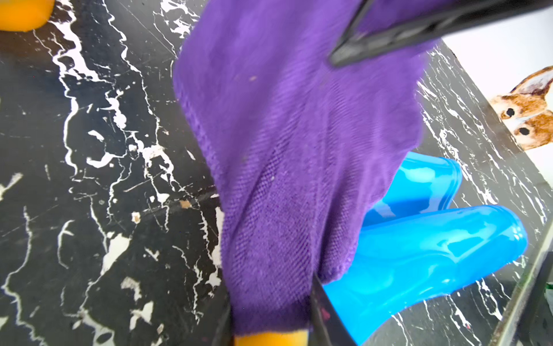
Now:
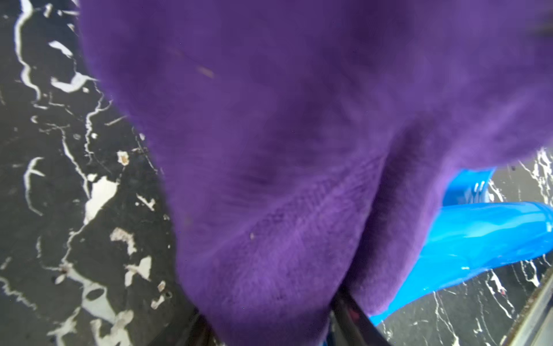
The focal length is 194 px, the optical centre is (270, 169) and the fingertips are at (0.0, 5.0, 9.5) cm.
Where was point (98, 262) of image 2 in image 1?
[109, 308]
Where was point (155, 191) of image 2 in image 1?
[160, 244]
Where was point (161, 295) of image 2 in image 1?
[160, 337]
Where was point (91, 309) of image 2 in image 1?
out of view
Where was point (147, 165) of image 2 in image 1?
[154, 222]
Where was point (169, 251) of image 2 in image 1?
[168, 296]
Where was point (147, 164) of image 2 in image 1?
[155, 222]
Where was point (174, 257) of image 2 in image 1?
[173, 301]
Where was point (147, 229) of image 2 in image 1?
[151, 278]
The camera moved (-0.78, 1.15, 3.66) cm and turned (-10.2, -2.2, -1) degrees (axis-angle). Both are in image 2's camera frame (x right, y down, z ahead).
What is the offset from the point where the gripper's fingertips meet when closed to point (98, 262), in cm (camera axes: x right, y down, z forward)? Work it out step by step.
In image 1: (109, 308)
Lens distortion: small
Without the rotation = (109, 308) rotated by (10.2, 2.2, 1) degrees = (134, 256)
Parallax in x = 134 - 98 = 36 px
Pixels from centre = 134 - 270 = -136 px
Depth = (focal length * move right - pixels from centre * move ahead) / parallax = (194 * (-0.78) - (-136) * 3.66) / 36 = (-151.32 - (-497.76)) / 36 = 346.44 / 36 = 9.6 cm
Right of the camera ≈ -8.6 cm
Down from the camera ≈ 4.4 cm
From the fingertips = (right, down, depth) - fingertips = (-8.6, 4.4, 9.6) - (0.0, 5.0, 9.5) = (-8.6, -0.6, 0.1) cm
Between the fingers? no
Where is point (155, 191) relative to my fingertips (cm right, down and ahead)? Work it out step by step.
In image 1: (160, 244)
Lens distortion: small
Without the rotation = (160, 244) rotated by (10.2, 2.2, 1) degrees = (174, 204)
Parallax in x = 174 - 155 = 19 px
Pixels from centre = 174 - 270 = -96 px
Depth = (focal length * move right - pixels from centre * move ahead) / parallax = (194 * (-0.78) - (-96) * 3.66) / 19 = (-151.32 - (-351.36)) / 19 = 200.04 / 19 = 10.5 cm
Right of the camera = (x - centre x) * depth / focal length = (155 - 270) * 10.5 / 194 = -6.2 cm
Down from the camera = (y - centre y) * depth / focal length = (191 - 169) * 10.5 / 194 = 1.2 cm
From the fingertips = (right, down, depth) - fingertips = (-6.2, 1.2, 10.5) - (0.0, 5.0, 9.5) = (-6.2, -3.8, 1.0) cm
Between the fingers? no
